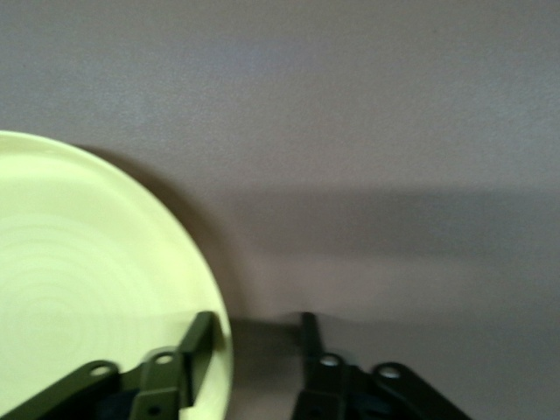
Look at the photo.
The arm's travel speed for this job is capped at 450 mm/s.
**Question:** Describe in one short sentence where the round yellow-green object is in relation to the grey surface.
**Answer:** The round yellow-green object is on the grey surface.

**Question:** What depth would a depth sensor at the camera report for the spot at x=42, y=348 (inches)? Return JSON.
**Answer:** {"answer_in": 6.2}

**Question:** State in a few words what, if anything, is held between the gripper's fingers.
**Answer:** Nothing clearly held

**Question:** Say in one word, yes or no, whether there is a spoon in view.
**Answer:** No

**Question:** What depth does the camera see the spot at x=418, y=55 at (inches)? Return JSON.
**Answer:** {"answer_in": 5.4}

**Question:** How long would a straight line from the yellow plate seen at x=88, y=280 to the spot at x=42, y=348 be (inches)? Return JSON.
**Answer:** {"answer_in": 1.7}

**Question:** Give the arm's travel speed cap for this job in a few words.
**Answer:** 450 mm/s

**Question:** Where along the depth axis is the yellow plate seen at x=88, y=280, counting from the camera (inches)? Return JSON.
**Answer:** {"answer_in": 5.9}

